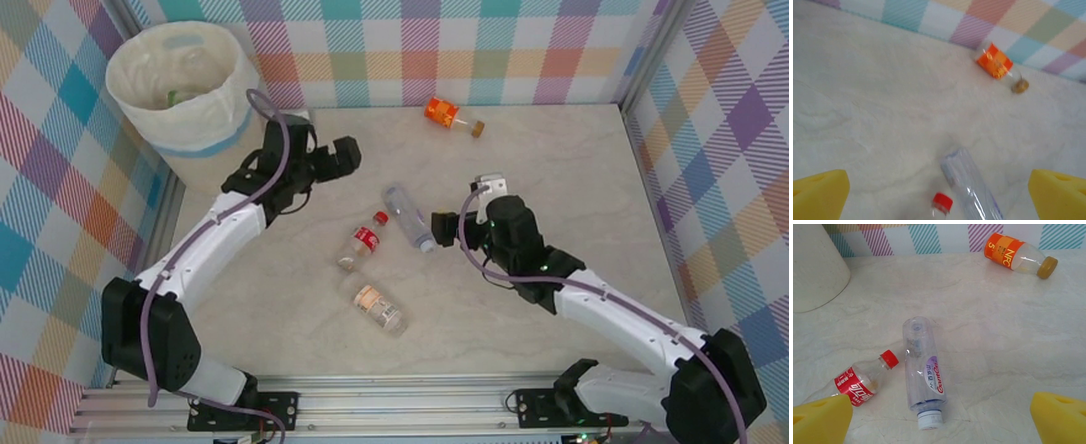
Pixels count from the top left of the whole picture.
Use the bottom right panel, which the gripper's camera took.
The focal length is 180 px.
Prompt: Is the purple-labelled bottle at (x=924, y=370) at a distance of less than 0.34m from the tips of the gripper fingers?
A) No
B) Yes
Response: B)

